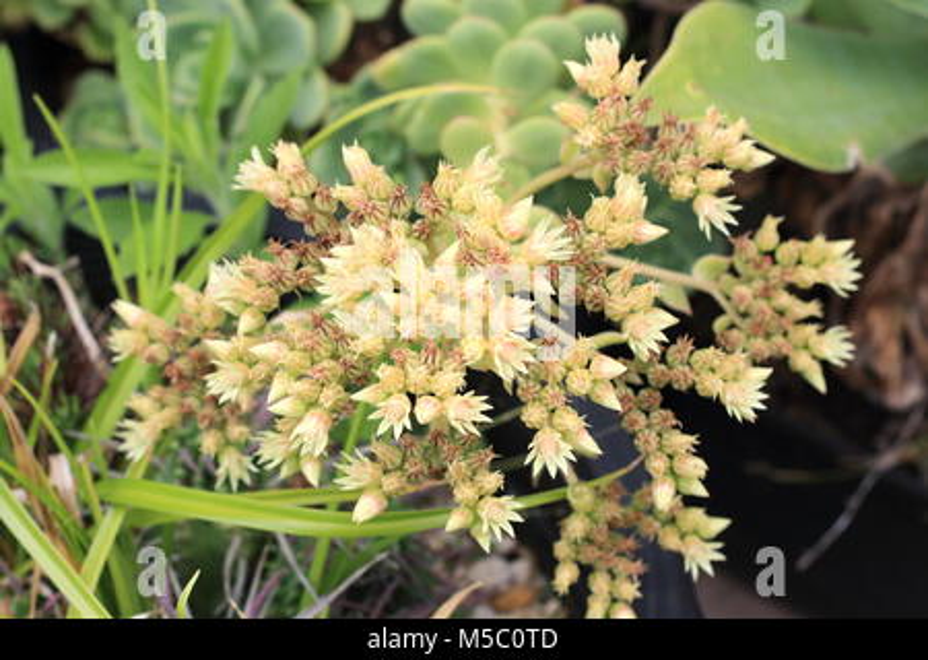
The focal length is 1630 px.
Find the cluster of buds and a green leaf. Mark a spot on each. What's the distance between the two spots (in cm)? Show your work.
Cluster of buds: at (658, 147), depth ~ 30.2 cm
Green leaf: at (262, 512), depth ~ 30.3 cm
Difference across the image ~ 10.0 cm
Depth difference = 30.3 - 30.2 = 0.1 cm
Straight-line distance = sqrt(difference across the image**2 + depth difference**2) = sqrt(10.0**2 + 0.1**2) = 10.0 cm
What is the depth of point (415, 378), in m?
0.271
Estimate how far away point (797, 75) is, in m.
0.393
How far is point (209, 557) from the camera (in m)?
0.355
